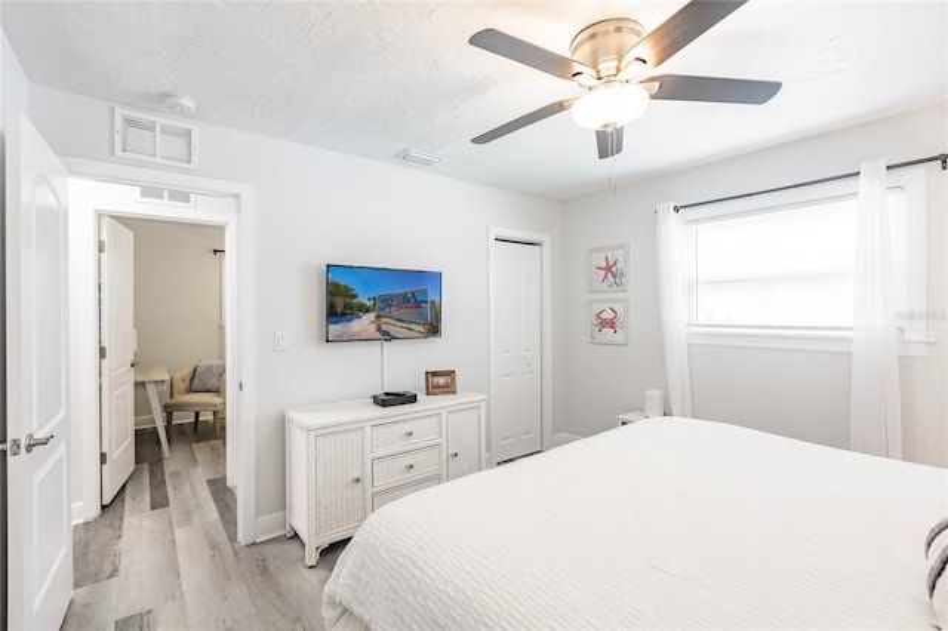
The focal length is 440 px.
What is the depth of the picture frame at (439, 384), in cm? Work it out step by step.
Edges: (425, 382), (456, 382)
Real size ≈ 23.6 cm
Size in the image = 456 - 425 = 31 px
Distance = focal length × real size / size in the image = 440 × 23.6 / 31 = 335.0 cm
